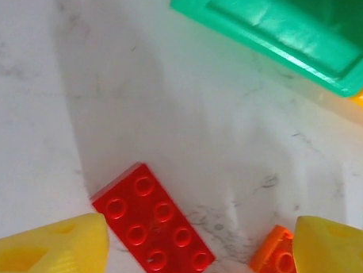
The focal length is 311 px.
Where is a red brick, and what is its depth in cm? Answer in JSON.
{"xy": [153, 229], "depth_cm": 14.8}
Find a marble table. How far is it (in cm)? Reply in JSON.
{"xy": [17, 87], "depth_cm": 14.9}
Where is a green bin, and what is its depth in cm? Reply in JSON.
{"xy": [286, 23], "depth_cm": 15.7}
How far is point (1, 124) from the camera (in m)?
0.145
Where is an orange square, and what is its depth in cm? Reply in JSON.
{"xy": [277, 261], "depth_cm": 18.3}
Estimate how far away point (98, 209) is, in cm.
14.1
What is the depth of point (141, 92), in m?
0.171
